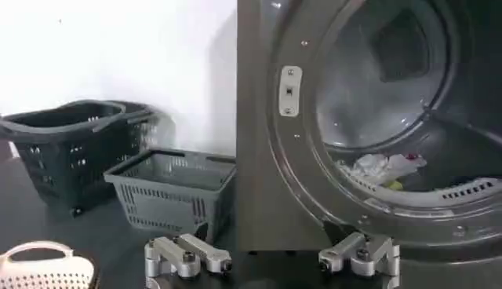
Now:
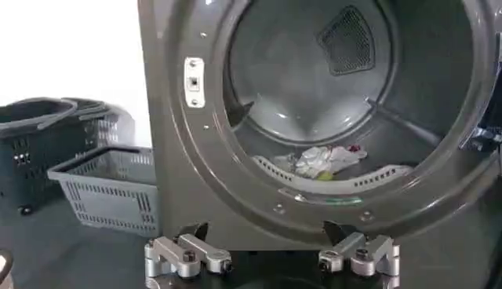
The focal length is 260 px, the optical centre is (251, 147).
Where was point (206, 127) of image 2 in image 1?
[297, 136]
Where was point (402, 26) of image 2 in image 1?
[464, 30]
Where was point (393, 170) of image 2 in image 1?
[488, 184]
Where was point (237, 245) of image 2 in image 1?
hidden
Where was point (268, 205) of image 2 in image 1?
[353, 216]
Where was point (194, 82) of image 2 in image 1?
[289, 91]
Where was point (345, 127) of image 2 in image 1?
[393, 134]
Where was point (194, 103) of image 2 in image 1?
[286, 112]
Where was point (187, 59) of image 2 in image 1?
[284, 68]
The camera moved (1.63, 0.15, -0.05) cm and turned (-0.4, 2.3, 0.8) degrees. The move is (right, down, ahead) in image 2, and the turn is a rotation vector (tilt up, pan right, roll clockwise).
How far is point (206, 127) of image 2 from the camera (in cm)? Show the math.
In image 1: (297, 136)
Lens distortion: small
With the camera's turn undone = (297, 136) rotated by (0.4, -2.3, -0.8) degrees = (286, 134)
Parallax in x = 286 - 206 = 80 px
Pixels from centre = 286 - 251 = 35 px
Depth = (focal length * move right - pixels from centre * move ahead) / parallax = (260 * 1.63 - 35 * (-0.05)) / 80 = (423.8 - (-1.75)) / 80 = 425.55 / 80 = 5.3 cm
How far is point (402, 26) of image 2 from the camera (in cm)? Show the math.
In image 1: (464, 30)
Lens distortion: small
With the camera's turn undone = (464, 30) rotated by (0.4, -2.3, -0.8) degrees = (446, 29)
Parallax in x = 446 - 402 = 44 px
Pixels from centre = 446 - 251 = 195 px
Depth = (focal length * move right - pixels from centre * move ahead) / parallax = (260 * 1.63 - 195 * (-0.05)) / 44 = (423.8 - (-9.75)) / 44 = 433.55 / 44 = 9.9 cm
